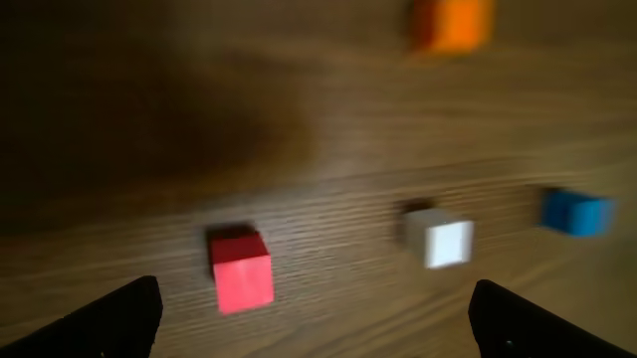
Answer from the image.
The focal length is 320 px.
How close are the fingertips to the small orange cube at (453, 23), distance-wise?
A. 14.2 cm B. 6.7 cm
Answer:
A
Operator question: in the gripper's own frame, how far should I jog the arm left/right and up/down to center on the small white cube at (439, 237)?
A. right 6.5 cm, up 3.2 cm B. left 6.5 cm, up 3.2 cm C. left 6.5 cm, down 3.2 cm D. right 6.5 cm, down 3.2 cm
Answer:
D
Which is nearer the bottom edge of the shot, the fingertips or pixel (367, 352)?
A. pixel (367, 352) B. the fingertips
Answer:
A
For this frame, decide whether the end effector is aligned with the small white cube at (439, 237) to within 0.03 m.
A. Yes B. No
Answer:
B
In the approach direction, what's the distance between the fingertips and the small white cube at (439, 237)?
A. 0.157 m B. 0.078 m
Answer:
B
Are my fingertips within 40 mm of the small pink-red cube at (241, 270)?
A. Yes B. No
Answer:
B
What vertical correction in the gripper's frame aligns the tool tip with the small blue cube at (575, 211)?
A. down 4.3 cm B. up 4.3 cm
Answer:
A
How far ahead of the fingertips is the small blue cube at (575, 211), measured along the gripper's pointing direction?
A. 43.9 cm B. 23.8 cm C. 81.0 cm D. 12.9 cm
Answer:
D
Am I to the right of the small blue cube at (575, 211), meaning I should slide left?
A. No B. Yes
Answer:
A
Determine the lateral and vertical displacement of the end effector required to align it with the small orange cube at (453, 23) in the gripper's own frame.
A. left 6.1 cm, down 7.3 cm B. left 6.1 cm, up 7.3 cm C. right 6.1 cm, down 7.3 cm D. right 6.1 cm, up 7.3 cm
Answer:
D
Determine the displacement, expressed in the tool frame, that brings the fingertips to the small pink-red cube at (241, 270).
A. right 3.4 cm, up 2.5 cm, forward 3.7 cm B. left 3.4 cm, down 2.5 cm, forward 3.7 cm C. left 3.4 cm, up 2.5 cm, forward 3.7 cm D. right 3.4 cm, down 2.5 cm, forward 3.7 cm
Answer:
B
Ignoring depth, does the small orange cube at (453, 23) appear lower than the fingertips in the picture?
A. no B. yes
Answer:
A
